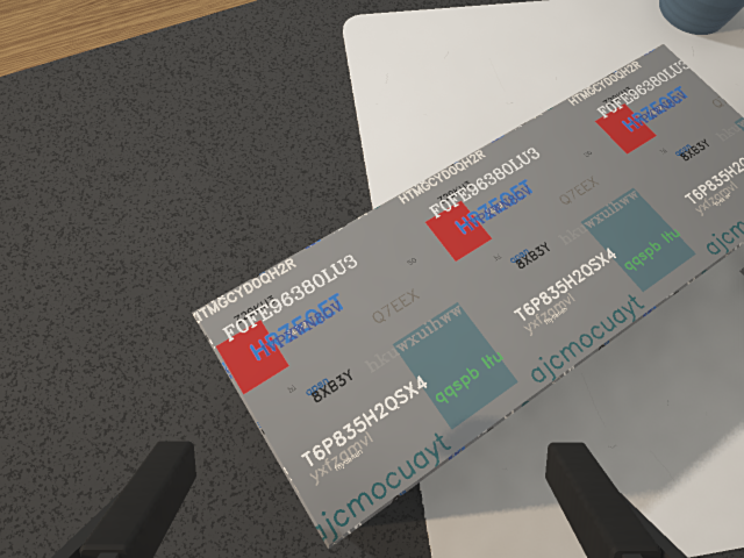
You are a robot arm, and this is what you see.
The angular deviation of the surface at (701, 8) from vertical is 5 degrees.
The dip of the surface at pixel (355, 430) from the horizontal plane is 0 degrees.
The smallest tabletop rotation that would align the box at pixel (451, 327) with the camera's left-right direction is 34 degrees.
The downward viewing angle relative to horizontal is 68 degrees.
